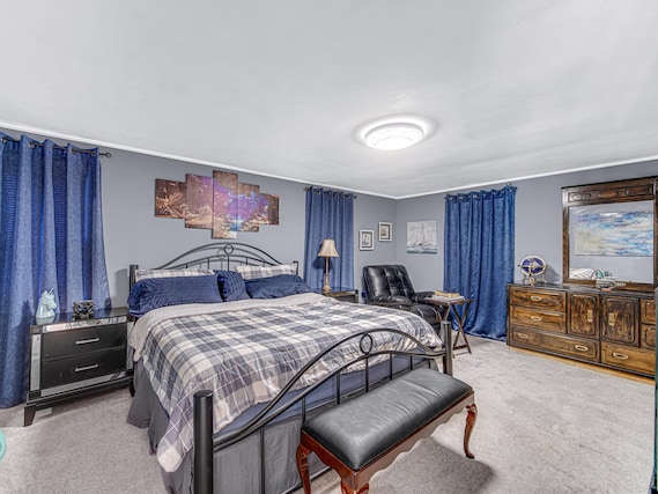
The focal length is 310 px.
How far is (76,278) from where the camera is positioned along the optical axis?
2793 millimetres

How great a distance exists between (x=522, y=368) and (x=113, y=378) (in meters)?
4.14

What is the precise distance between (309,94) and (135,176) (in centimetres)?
229

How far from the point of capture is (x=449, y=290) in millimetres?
5316

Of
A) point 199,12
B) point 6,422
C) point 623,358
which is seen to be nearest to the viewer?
point 199,12

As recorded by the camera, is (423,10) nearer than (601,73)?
Yes

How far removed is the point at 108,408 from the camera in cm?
250

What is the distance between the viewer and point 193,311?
258 centimetres

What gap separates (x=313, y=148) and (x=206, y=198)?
1.51 metres

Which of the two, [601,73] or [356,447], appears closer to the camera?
[356,447]

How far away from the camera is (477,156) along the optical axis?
11.6 ft

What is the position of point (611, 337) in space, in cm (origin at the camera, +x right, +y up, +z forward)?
(303, -97, 353)

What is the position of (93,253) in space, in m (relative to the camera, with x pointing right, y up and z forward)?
(-2.30, -0.07, 2.91)

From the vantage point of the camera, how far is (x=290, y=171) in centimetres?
418

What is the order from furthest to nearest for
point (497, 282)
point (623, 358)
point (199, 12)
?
point (497, 282), point (623, 358), point (199, 12)

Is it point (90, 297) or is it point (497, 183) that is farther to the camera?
point (497, 183)

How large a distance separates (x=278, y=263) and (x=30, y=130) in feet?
9.55

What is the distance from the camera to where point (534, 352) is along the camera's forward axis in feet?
13.4

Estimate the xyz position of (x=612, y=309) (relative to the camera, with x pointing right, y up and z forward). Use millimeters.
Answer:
(3027, -669, 3514)

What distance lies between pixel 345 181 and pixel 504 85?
9.39 feet

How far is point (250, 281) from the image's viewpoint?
3.58 m

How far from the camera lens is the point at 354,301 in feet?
15.1

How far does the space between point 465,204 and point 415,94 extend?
11.3 ft
